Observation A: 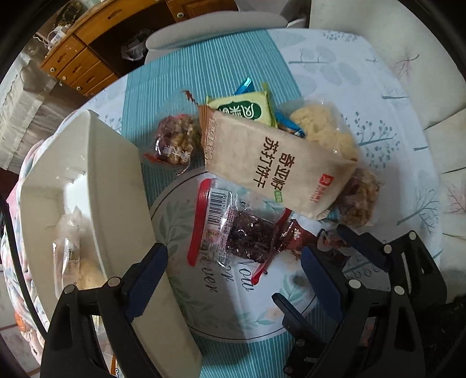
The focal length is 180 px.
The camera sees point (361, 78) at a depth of 6 inches.
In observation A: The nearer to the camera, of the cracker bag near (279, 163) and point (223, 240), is the cracker bag near (279, 163).
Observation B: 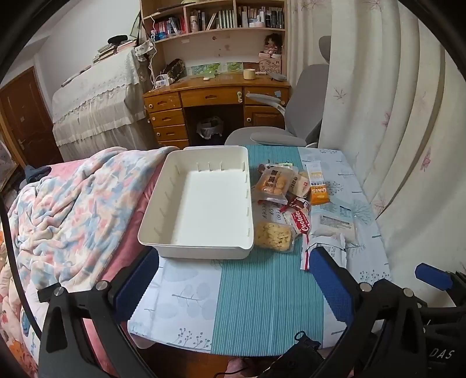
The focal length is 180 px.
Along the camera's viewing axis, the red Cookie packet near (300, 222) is 17 inches out.
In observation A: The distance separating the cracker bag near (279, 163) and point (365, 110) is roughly 6 inches.
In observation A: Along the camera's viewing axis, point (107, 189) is 5 inches out.
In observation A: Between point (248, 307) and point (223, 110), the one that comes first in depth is point (223, 110).
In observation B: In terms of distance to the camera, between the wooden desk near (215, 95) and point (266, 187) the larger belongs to the wooden desk near (215, 95).
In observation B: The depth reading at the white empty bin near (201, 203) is 20 inches.
